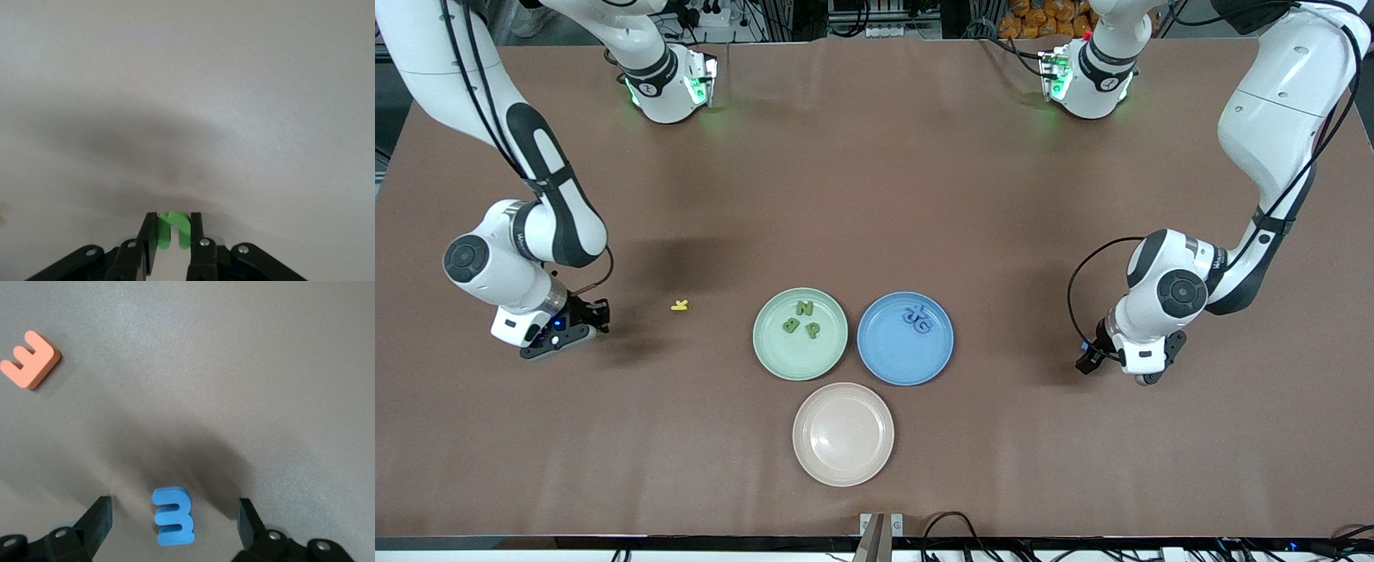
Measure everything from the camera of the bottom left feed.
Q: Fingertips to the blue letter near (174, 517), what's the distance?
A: Approx. 0.8 inches.
